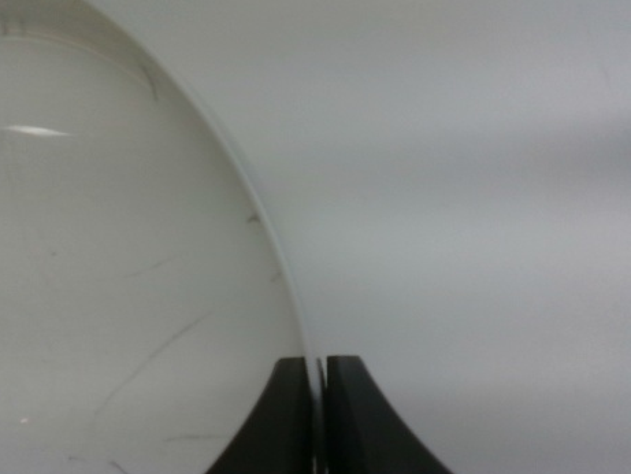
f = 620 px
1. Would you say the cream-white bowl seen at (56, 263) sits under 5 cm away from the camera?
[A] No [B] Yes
[A] No
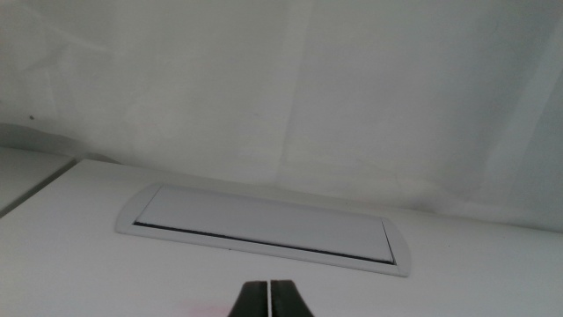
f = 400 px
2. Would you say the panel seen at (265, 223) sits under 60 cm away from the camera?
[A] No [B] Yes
[B] Yes
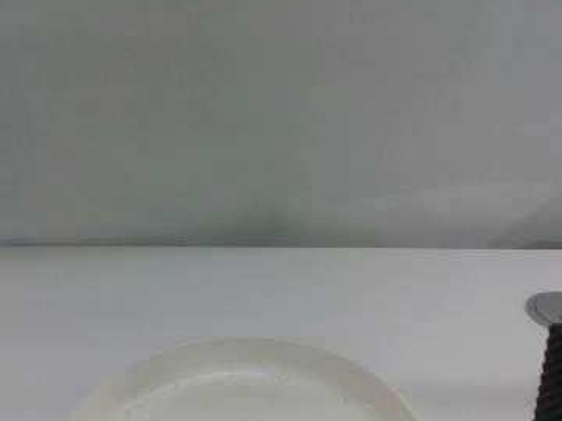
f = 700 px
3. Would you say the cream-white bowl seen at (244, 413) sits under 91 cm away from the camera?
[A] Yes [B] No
[A] Yes
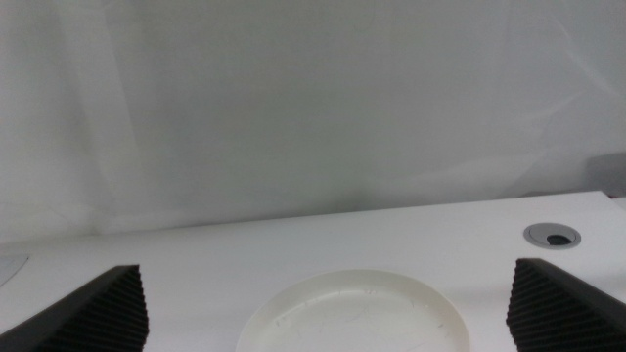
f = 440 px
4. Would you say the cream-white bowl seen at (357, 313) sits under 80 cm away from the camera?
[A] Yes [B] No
[A] Yes
